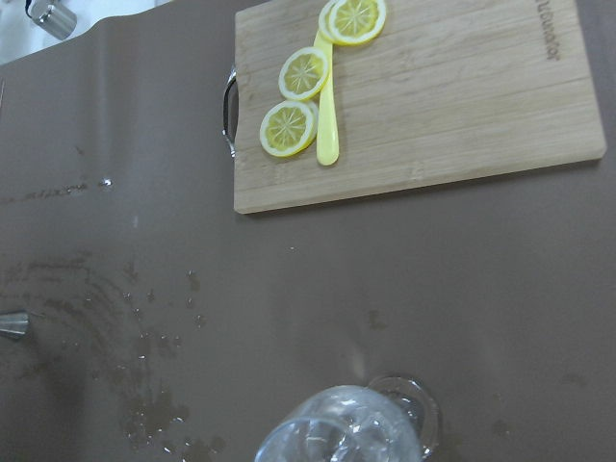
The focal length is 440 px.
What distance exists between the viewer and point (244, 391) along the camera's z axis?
425 millimetres

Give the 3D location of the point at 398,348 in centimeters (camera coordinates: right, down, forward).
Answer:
(7.7, 10.2, 38.1)

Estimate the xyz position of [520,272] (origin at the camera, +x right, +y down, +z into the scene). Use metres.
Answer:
(0.170, 0.035, 0.359)

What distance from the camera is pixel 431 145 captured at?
15.50 inches

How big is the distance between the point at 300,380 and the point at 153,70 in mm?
421

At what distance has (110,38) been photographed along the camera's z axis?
60.3cm

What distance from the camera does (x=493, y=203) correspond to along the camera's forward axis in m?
0.379

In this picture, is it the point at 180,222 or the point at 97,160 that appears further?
the point at 97,160

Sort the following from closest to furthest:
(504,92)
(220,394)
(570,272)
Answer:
(570,272), (504,92), (220,394)

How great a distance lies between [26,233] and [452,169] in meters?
0.542

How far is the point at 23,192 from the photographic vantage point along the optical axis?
0.608m

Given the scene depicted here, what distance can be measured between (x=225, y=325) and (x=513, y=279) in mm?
270

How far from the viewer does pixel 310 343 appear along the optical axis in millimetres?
412

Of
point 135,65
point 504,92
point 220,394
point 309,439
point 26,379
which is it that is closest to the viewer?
point 309,439

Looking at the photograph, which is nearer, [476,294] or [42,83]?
[476,294]

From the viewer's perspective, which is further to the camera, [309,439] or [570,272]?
[570,272]

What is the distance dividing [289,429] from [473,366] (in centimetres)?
21.0

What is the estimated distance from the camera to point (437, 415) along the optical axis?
0.359m

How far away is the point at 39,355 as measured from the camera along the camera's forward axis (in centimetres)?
53.2

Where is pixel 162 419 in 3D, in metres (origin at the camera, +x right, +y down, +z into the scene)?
(-0.149, 0.193, 0.451)

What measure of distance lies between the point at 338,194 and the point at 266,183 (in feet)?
0.253

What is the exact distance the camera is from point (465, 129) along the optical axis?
0.386 m

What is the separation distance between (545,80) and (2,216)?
67.6 cm
